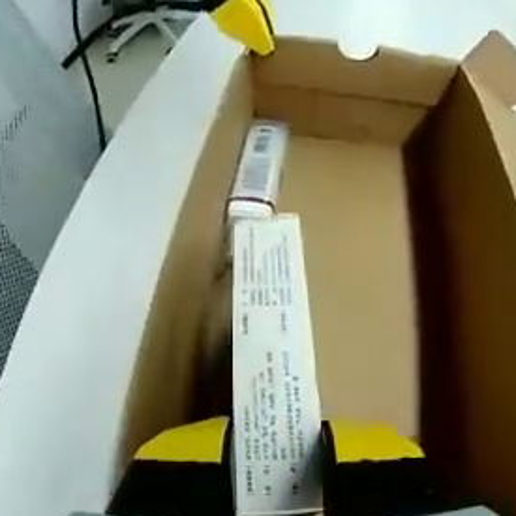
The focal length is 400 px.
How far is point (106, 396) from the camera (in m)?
0.196
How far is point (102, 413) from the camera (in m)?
0.190
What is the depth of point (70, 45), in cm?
172.3
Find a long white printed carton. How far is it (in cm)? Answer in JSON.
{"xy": [274, 364], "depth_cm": 12.2}
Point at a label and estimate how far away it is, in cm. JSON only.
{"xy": [258, 166], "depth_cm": 25.4}
